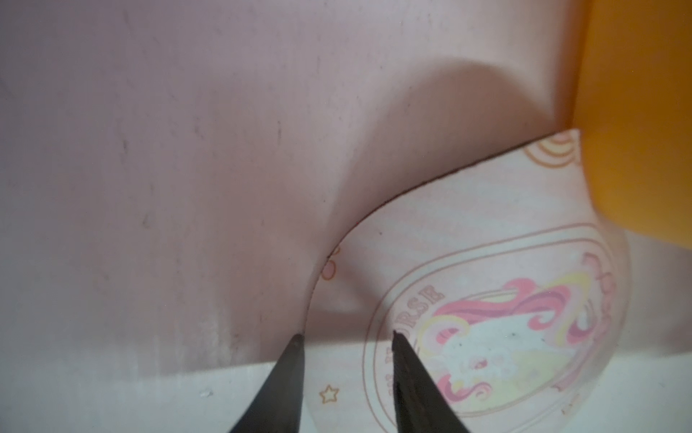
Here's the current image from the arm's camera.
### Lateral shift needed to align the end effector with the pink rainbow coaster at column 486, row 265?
Right 55 mm

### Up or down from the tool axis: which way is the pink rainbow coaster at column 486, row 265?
Up

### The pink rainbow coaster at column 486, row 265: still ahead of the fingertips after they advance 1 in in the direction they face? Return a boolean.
False

